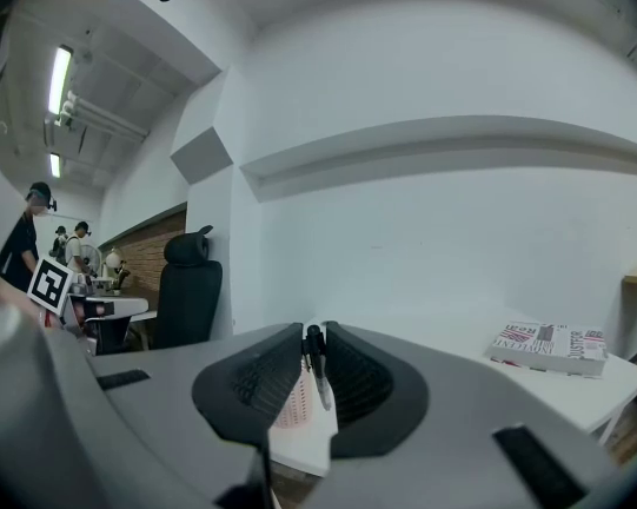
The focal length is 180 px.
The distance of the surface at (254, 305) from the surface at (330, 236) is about 50 centimeters.
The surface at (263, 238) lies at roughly 90 centimeters from the camera.
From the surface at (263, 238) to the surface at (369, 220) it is 54 centimeters.
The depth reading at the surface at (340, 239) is 76 centimeters.
